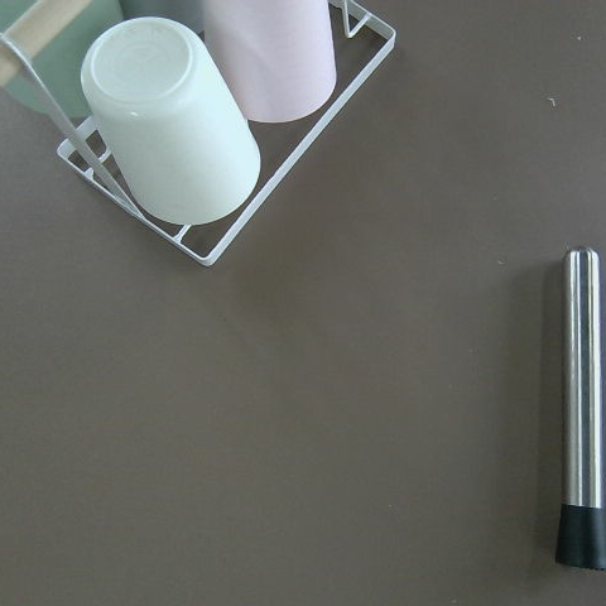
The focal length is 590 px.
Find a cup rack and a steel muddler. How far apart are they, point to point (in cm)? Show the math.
Cup rack: at (211, 260), depth: about 39.7 cm
Steel muddler: at (581, 404), depth: about 38.4 cm
Gap across the image: about 26.3 cm
Depth gap = 39.7 - 38.4 = 1.3 cm
Straight-line distance = sqrt(gap across the image^2 + depth gap^2) = sqrt(26.3^2 + 1.3^2) = 26.3 cm
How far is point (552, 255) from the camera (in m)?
0.42
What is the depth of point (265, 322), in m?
0.39
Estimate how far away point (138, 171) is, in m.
0.28
